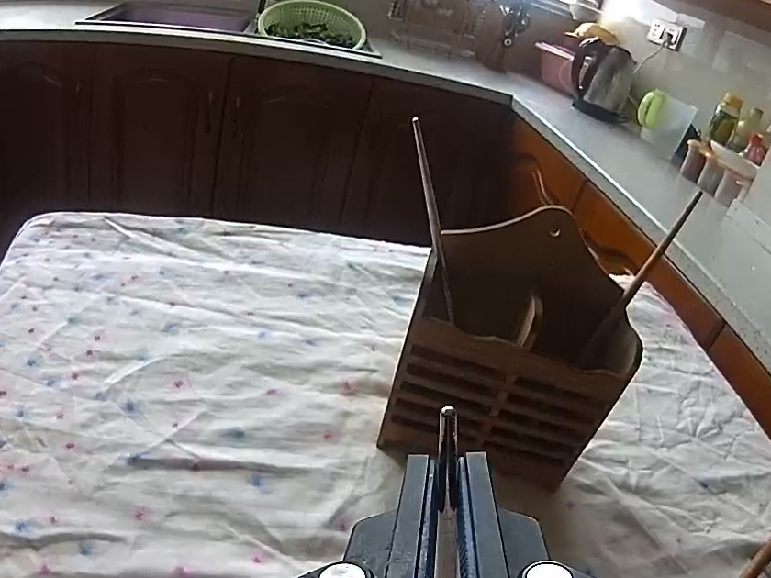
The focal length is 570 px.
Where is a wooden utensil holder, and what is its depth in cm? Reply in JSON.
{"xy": [513, 365], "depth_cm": 35.3}
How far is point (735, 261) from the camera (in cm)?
84.8
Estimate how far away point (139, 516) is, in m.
0.294
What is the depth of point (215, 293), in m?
0.483
